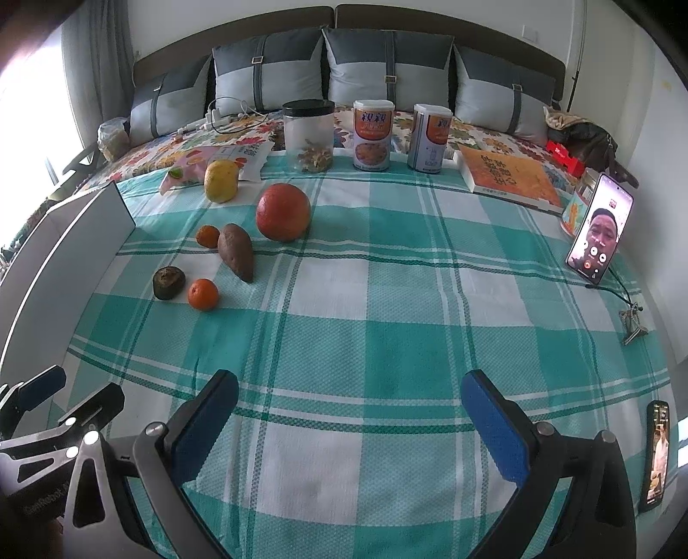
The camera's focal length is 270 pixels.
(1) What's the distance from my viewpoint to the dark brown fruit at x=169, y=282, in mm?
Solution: 240 millimeters from the camera.
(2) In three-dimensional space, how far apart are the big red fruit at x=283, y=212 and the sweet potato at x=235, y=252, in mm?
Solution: It's about 64 millimeters.
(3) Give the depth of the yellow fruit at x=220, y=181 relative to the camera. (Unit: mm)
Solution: The yellow fruit at x=220, y=181 sits about 324 millimeters away.
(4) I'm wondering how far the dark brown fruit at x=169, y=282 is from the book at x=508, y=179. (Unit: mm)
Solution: The distance is about 539 millimeters.
